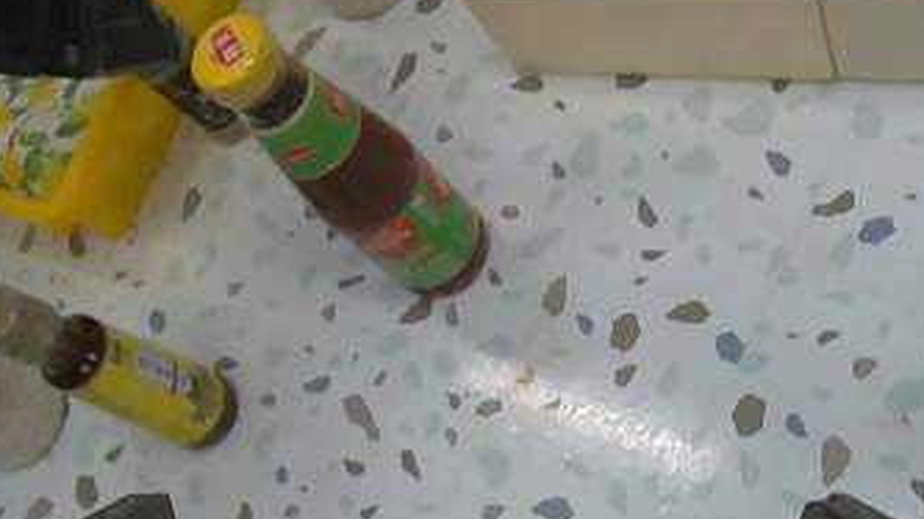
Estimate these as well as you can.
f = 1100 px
Estimate the yellow cap at x=240, y=56's real width, not how big it looks in the image. Maybe 0.031 m.
Between the yellow cap at x=240, y=56 and the slim yellow-labelled bottle at x=129, y=376, what's the distance? roughly 0.181 m
checking depth order, the slim yellow-labelled bottle at x=129, y=376 or the yellow cap at x=240, y=56 nearer the camera? The yellow cap is closest.
